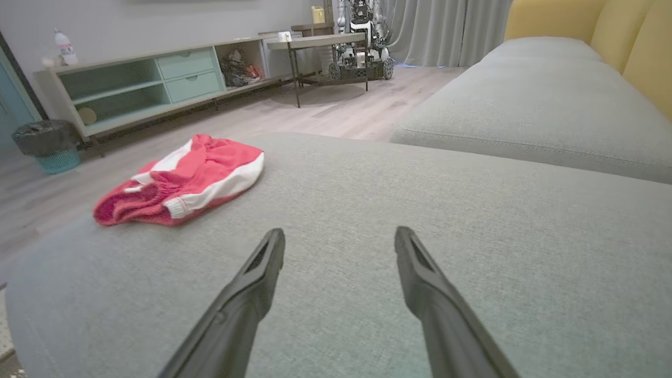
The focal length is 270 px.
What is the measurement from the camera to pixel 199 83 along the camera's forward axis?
6.715 feet

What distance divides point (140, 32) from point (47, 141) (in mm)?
1048

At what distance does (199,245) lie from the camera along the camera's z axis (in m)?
0.264

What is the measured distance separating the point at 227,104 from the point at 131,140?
2.951 ft

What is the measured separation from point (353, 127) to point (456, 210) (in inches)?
58.52

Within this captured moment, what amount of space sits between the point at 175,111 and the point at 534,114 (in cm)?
259.7

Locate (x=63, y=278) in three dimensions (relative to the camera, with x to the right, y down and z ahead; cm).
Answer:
(-27.5, 9.0, 26.5)

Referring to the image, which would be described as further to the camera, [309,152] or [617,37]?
[617,37]

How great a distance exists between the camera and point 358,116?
6.200 feet

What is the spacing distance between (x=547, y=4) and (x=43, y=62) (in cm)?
339.3

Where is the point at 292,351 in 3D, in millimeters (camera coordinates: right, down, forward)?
(-27, 102, 172)

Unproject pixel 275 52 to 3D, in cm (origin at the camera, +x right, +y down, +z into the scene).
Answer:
(-54.6, -123.4, 247.0)

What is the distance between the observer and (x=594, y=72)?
827 mm

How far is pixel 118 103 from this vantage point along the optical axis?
1881 mm

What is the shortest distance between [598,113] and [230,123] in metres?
2.006

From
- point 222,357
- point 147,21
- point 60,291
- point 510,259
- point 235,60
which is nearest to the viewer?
point 222,357

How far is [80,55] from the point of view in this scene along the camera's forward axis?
5.519ft

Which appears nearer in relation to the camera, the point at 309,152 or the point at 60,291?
the point at 60,291

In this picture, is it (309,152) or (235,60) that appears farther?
(235,60)

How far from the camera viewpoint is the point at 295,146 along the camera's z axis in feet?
1.535

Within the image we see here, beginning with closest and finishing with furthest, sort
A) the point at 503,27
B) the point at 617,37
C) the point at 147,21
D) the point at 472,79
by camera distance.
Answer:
the point at 472,79 → the point at 617,37 → the point at 147,21 → the point at 503,27

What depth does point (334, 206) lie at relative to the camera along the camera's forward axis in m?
0.288

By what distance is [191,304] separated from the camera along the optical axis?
211 mm
